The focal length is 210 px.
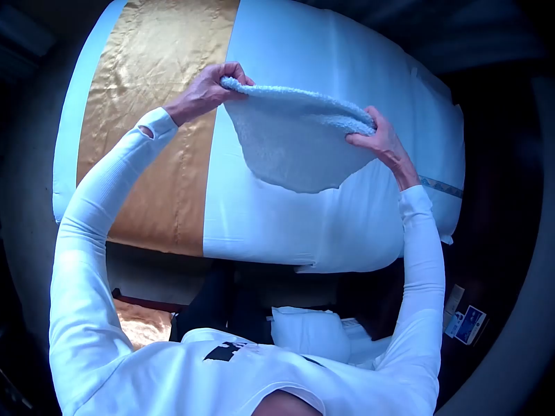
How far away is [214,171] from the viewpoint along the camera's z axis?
60.3 centimetres

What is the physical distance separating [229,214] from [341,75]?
0.629m

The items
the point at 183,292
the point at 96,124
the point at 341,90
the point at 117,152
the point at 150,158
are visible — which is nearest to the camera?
the point at 117,152

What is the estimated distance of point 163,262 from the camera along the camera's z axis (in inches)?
37.79

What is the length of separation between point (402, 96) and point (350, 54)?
11.19 inches

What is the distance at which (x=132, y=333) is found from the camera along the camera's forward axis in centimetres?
68.4

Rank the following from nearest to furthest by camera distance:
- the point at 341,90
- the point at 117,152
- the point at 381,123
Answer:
1. the point at 117,152
2. the point at 381,123
3. the point at 341,90

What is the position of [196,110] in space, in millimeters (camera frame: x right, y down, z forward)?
(-109, -134, 256)

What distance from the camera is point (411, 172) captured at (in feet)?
0.951

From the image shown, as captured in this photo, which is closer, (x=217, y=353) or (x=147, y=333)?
(x=217, y=353)

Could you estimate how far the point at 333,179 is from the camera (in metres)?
0.549

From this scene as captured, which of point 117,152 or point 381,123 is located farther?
point 381,123

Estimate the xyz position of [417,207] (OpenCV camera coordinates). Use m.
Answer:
(0.223, -0.001, 0.285)

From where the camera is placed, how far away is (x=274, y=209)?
2.200 ft

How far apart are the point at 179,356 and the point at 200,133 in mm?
566

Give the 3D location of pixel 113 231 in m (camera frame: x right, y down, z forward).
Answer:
(-0.561, 0.083, 0.572)

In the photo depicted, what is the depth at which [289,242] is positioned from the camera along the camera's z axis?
72.2 centimetres

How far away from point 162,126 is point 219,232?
0.450m

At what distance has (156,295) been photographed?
980 millimetres

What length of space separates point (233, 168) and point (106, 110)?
1.580ft

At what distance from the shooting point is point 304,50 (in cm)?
60.2

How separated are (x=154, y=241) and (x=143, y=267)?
53.4cm

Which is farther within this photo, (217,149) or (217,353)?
(217,149)
